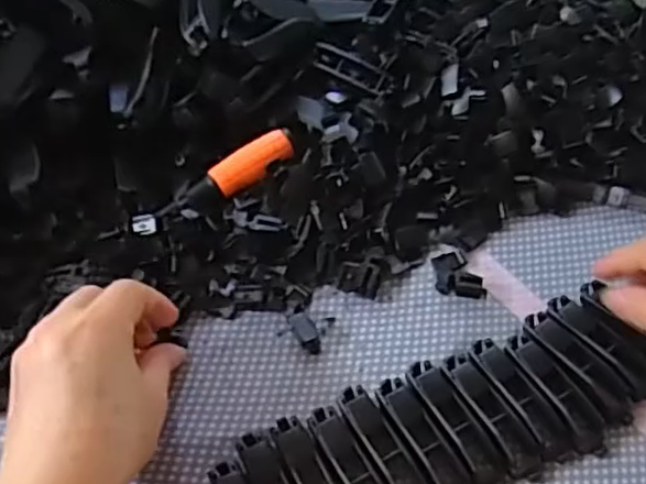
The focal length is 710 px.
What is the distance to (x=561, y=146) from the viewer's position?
0.431 meters

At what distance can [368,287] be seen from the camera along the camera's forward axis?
0.403 metres

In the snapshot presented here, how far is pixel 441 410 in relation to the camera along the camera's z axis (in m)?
0.340

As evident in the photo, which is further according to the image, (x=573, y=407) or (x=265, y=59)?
(x=265, y=59)

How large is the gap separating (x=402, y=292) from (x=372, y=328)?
0.030m

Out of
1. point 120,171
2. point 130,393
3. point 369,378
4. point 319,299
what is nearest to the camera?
point 130,393

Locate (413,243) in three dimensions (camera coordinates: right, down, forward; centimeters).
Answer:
(5.5, 0.2, 42.1)

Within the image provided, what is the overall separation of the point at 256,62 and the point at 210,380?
0.669ft

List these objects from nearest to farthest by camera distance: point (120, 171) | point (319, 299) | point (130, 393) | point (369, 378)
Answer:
1. point (130, 393)
2. point (369, 378)
3. point (319, 299)
4. point (120, 171)

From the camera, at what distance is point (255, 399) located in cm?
37.5

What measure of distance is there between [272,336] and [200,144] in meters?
0.138

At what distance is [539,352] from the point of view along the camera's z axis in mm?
355

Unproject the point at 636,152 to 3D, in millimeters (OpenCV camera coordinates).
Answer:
(196, -56, 428)

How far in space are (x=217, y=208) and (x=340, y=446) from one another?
0.556 feet

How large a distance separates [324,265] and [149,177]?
0.404 ft

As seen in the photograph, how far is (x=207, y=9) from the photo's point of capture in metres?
0.471

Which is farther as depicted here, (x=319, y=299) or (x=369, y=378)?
(x=319, y=299)

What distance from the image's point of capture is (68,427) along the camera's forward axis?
0.302 metres

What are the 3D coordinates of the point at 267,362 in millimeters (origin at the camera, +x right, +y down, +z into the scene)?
(-28, 67, 388)

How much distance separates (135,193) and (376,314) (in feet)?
0.536

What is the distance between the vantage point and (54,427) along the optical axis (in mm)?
303

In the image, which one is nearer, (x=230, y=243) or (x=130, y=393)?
(x=130, y=393)

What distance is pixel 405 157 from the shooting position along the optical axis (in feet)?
1.428
